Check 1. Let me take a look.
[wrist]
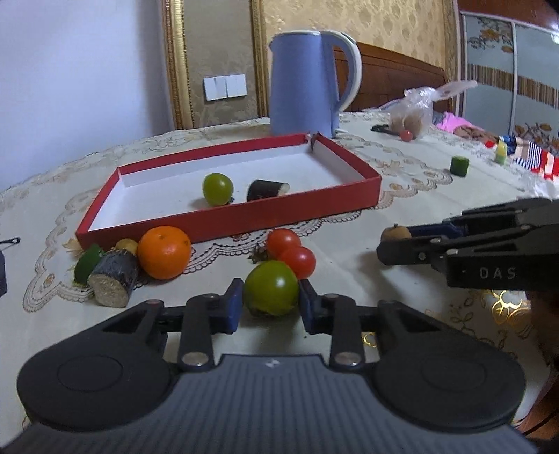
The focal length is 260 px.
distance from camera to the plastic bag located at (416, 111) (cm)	48
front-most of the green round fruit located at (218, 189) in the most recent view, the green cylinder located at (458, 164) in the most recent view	green round fruit
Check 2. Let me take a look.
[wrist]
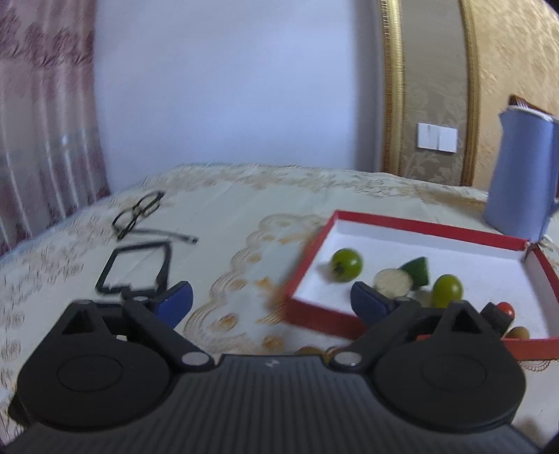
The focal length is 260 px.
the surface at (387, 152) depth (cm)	81
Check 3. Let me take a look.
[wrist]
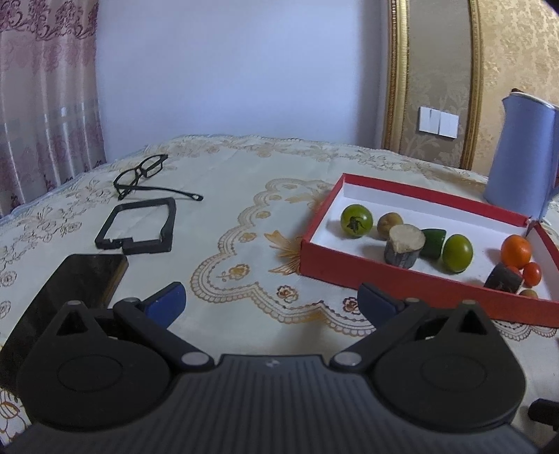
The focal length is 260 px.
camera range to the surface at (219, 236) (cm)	27
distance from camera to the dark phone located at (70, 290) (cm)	17
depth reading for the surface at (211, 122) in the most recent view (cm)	95
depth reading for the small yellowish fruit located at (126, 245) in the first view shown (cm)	19
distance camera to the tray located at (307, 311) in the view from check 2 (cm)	20
